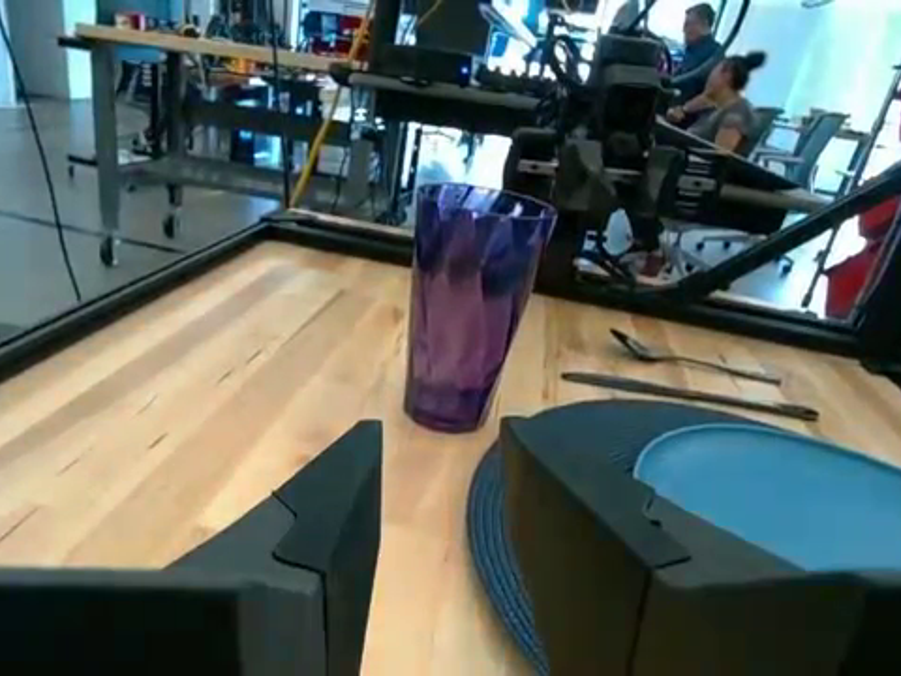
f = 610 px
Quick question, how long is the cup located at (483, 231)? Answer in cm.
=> Maybe 16.9 cm.
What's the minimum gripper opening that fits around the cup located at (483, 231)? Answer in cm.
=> About 7.2 cm.
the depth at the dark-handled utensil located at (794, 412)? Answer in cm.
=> It's about 53.0 cm away.
